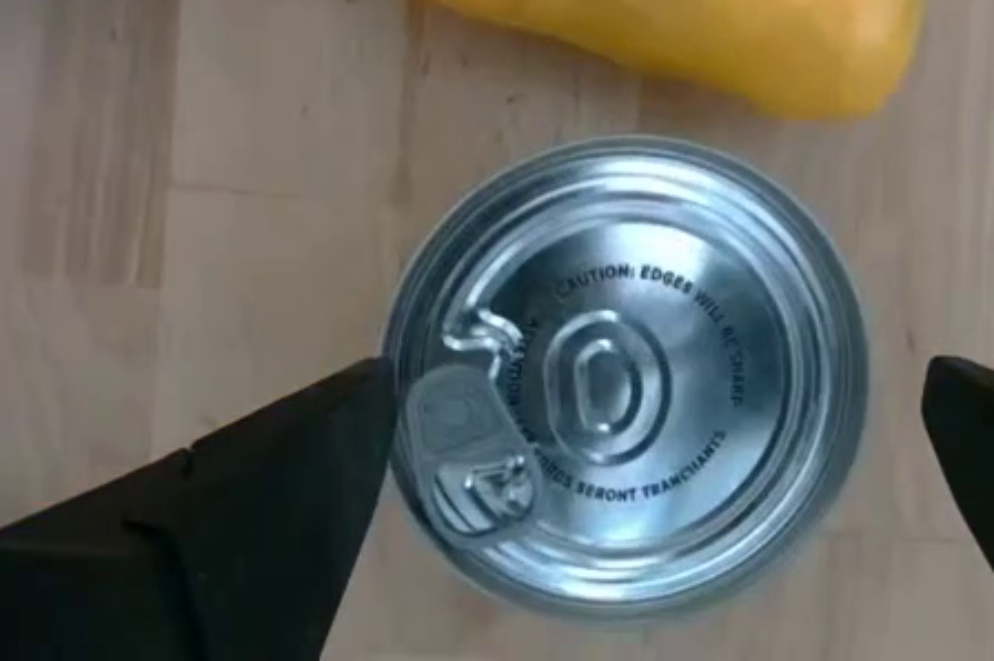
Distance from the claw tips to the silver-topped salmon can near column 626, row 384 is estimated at 0.016 m.
